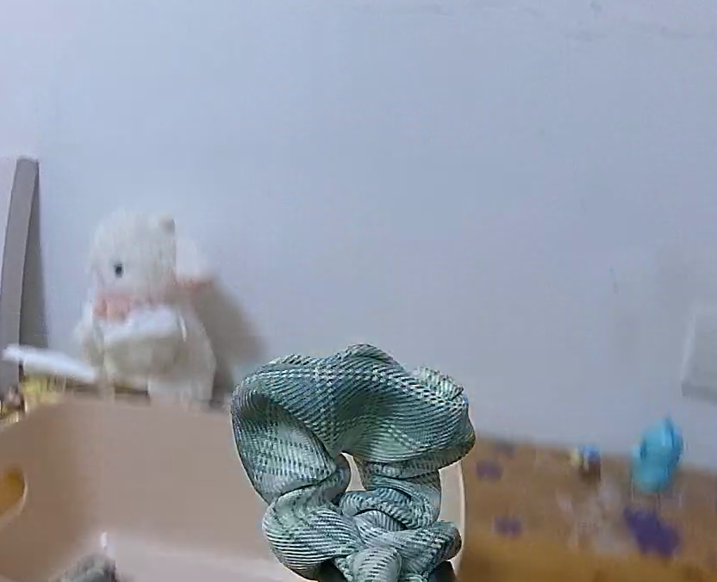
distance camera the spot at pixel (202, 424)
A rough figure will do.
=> 416 millimeters
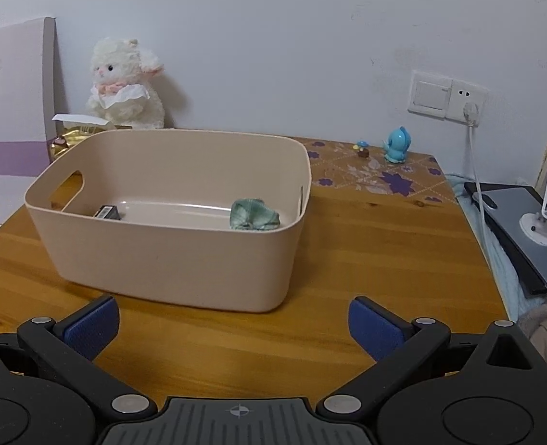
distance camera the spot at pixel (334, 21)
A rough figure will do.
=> 602 millimeters
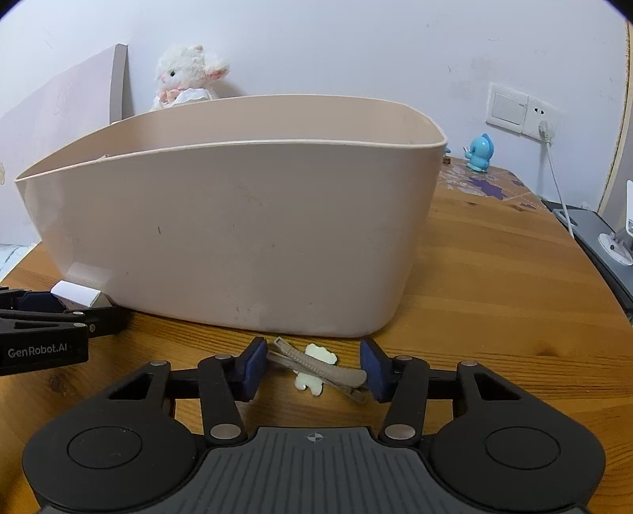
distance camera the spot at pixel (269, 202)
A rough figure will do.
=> 105 millimeters
